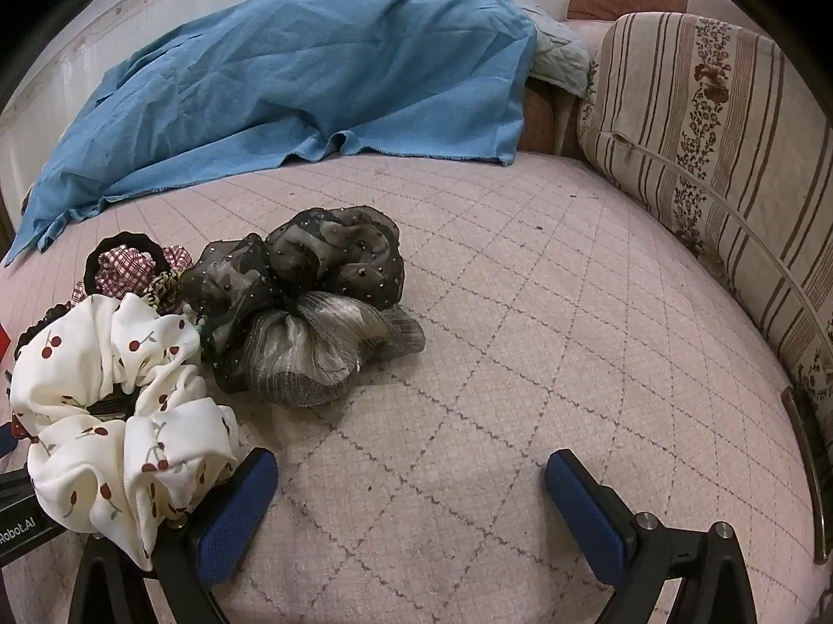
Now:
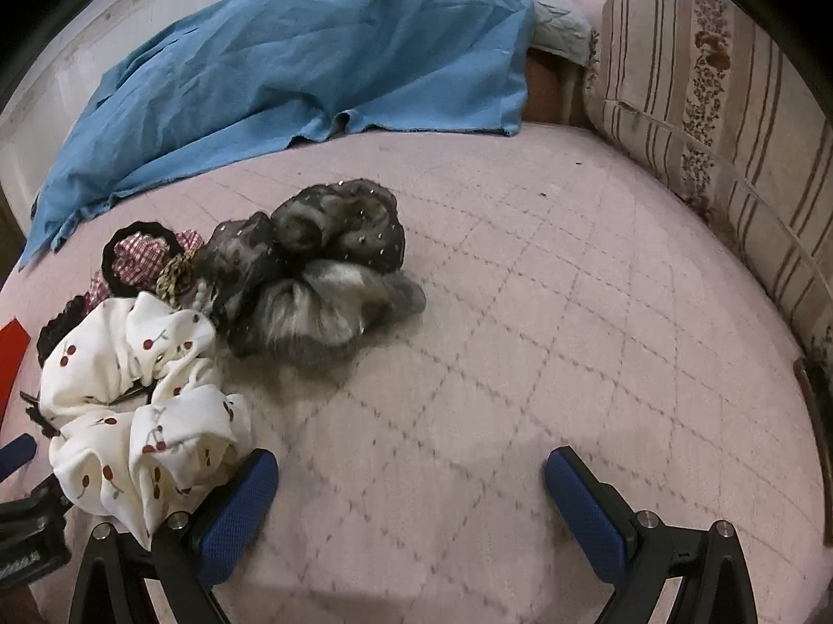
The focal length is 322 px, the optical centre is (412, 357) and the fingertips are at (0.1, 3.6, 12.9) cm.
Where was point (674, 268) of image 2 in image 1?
[667, 303]
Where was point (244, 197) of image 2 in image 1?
[235, 215]
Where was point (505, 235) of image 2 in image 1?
[503, 270]
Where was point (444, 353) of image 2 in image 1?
[443, 394]
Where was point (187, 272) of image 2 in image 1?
[172, 290]
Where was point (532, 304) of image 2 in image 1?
[532, 343]
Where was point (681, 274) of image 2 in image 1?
[674, 309]
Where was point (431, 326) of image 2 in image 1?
[429, 365]
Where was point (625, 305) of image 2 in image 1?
[623, 343]
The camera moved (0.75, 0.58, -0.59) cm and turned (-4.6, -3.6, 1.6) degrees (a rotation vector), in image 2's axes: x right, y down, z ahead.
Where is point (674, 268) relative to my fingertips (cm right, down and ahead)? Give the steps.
In image 1: (667, 303)
Lens distortion: too large to triangulate
Estimated depth ≈ 17.3 cm
Right of the camera ≈ 19.5 cm
Down from the camera ≈ -6.7 cm
Offset = (right, down, depth) − fingertips = (19.5, -6.7, 17.3) − (0.1, 3.6, 12.9) = (19.4, -10.3, 4.4) cm
Between the fingers? no
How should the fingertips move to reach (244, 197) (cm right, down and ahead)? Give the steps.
In image 1: (235, 215)
Lens distortion: too large to triangulate
Estimated depth ≈ 23.6 cm
Right of the camera ≈ -15.3 cm
Down from the camera ≈ -14.6 cm
Offset = (right, down, depth) − fingertips = (-15.3, -14.6, 23.6) − (0.1, 3.6, 12.9) = (-15.4, -18.2, 10.7) cm
Between the fingers? no
